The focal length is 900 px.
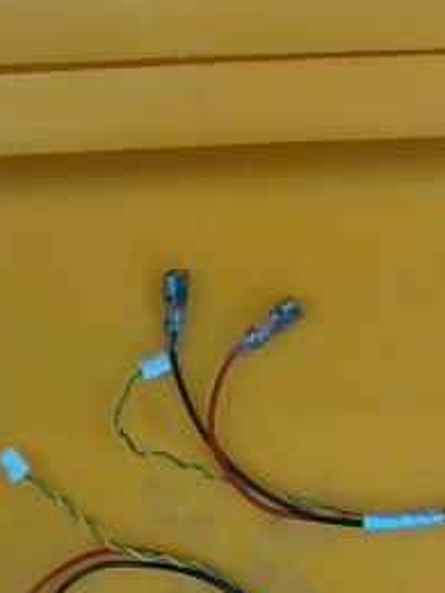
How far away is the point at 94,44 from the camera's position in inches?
6.74

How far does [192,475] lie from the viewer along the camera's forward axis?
262 millimetres

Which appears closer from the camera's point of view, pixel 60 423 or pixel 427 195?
pixel 427 195

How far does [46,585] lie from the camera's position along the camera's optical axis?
27.4cm

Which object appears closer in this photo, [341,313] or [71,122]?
[71,122]

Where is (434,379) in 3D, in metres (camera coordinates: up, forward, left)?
(-0.024, 0.251, -0.060)

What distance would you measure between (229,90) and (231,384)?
0.104 m

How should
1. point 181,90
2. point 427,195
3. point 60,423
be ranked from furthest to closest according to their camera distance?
point 60,423, point 427,195, point 181,90

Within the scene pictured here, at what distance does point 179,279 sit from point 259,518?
77mm

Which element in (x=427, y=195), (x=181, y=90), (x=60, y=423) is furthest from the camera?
(x=60, y=423)

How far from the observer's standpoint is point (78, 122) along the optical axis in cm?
17.4

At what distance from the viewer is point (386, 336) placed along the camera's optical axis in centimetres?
24.8

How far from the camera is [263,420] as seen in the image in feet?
0.842

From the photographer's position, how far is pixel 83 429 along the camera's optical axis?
26.0 centimetres

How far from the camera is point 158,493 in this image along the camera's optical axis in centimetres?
26.4

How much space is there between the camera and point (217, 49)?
0.558ft

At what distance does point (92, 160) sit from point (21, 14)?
72mm

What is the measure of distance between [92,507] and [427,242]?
0.124 metres

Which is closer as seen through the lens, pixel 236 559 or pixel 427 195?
pixel 427 195

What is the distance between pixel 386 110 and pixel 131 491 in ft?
0.471

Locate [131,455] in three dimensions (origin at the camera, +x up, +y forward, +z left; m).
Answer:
(-0.046, 0.261, 0.026)

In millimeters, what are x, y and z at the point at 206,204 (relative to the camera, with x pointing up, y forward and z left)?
(24, 242, 4)

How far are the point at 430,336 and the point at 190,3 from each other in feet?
0.394
